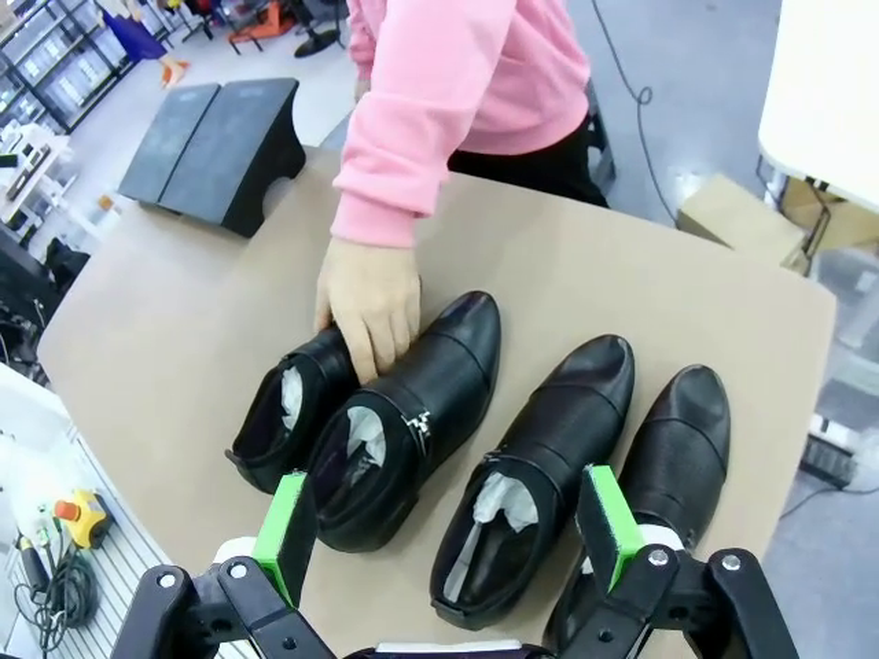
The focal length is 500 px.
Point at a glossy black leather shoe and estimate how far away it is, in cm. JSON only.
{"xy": [269, 449], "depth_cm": 42.7}
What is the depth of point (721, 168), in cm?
153.7
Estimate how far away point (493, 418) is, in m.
0.457
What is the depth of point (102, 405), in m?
0.648
